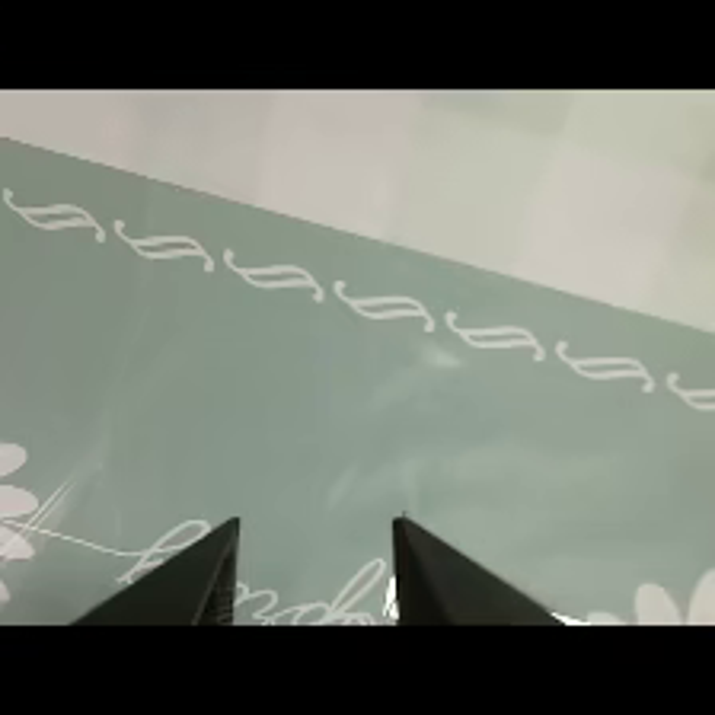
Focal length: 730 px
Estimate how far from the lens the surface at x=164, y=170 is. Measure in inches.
roughly 8.6 inches

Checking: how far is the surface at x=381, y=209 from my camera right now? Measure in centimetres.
roughly 21.6 centimetres

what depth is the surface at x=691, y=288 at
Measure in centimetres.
roughly 21.6 centimetres

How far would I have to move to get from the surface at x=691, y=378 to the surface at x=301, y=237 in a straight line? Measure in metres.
roughly 0.127 metres

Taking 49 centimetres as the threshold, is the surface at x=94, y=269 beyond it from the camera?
no

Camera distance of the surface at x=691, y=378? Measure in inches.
roughly 8.9 inches

